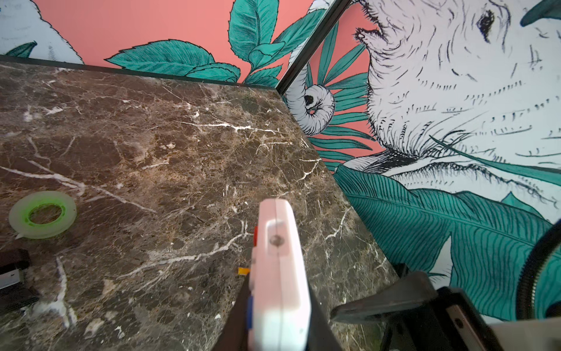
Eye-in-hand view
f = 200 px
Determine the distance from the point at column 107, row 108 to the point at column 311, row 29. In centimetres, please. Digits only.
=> 60.7
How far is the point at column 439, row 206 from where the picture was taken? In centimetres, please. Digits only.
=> 55.0
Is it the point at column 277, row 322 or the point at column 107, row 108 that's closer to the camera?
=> point at column 277, row 322
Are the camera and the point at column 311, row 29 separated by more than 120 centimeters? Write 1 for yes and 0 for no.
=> 0
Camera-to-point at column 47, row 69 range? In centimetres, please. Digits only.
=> 31.5
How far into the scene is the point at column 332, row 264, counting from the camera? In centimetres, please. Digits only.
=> 45.8
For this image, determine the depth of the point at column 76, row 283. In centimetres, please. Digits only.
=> 22.0
